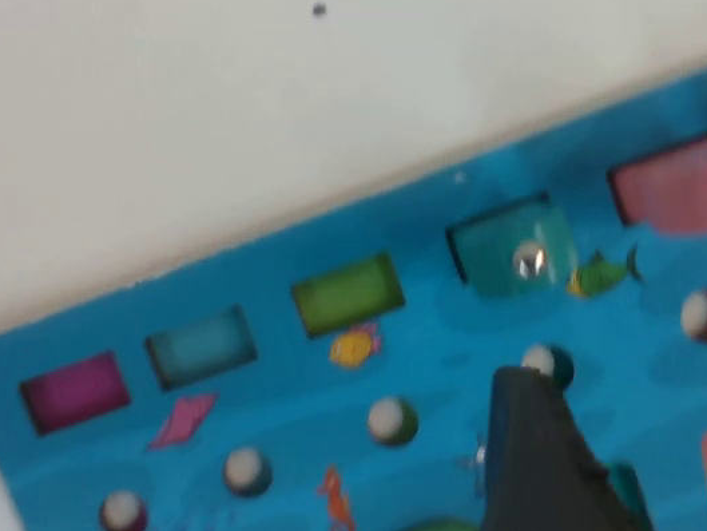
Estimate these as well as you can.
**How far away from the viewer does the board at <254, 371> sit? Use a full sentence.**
The distance between the lens and the board at <254, 371> is 19.0cm.

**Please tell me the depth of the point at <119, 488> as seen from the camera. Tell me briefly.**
The point at <119, 488> is at a depth of 19.3cm.

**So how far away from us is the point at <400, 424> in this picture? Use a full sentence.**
Seen from the camera, the point at <400, 424> lies at a depth of 19.0cm.

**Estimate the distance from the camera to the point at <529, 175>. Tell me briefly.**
The point at <529, 175> is at a depth of 18.2cm.

